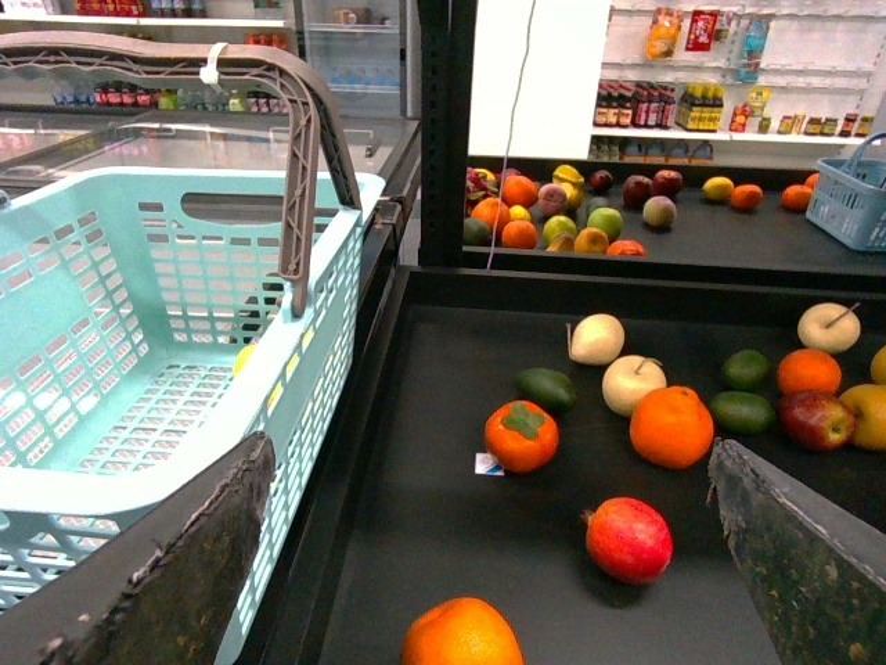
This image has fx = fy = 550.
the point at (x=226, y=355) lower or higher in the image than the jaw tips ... higher
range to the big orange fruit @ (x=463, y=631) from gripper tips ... 0.383 m
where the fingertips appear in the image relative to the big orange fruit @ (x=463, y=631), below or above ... above
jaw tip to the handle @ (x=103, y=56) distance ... 0.306 m
